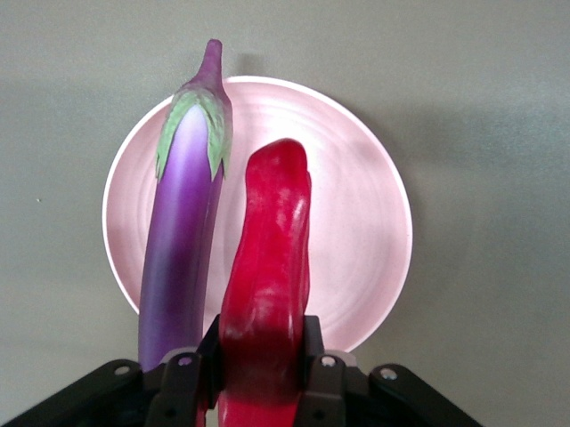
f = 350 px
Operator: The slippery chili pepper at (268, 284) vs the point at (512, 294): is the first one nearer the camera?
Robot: Yep.
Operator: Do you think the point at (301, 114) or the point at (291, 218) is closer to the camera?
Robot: The point at (291, 218).
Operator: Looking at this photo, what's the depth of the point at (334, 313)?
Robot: ~9.6 in.
